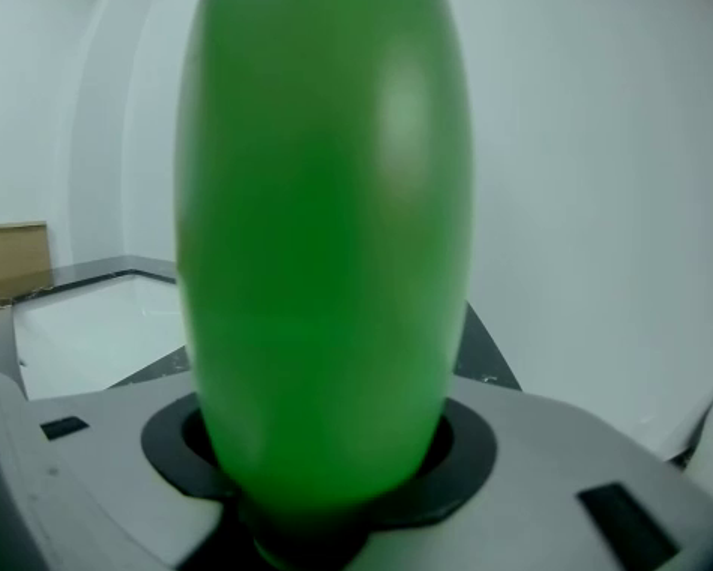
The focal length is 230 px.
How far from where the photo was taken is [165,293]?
38.4 cm

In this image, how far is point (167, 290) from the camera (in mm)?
390

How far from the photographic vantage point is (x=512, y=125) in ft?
1.03

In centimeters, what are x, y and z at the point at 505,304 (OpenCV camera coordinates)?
(28.3, 4.2, 41.0)

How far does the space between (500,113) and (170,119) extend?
82.0cm

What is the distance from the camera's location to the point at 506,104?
303mm

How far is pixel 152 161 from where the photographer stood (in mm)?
458

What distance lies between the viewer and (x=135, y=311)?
35.0 centimetres

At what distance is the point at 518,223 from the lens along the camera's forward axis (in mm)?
364

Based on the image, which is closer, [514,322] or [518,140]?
[518,140]

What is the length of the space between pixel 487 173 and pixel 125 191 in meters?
1.06

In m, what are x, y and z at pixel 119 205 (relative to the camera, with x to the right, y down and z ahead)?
(-0.848, -0.260, 0.523)

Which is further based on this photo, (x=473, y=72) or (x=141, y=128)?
(x=141, y=128)

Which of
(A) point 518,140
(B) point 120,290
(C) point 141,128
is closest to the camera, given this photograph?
(A) point 518,140

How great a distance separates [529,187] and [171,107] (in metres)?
0.90

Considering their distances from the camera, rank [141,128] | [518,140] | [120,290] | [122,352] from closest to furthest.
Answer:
1. [122,352]
2. [518,140]
3. [120,290]
4. [141,128]

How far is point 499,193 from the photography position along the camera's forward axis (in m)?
0.36

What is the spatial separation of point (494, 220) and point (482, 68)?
11.27 inches

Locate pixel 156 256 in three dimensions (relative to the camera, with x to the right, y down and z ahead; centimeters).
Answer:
(-62.0, -7.2, 54.9)

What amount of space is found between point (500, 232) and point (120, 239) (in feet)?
3.70

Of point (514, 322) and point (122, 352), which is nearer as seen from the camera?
point (122, 352)

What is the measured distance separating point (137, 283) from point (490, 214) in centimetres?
77.9

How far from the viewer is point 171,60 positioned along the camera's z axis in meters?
0.35
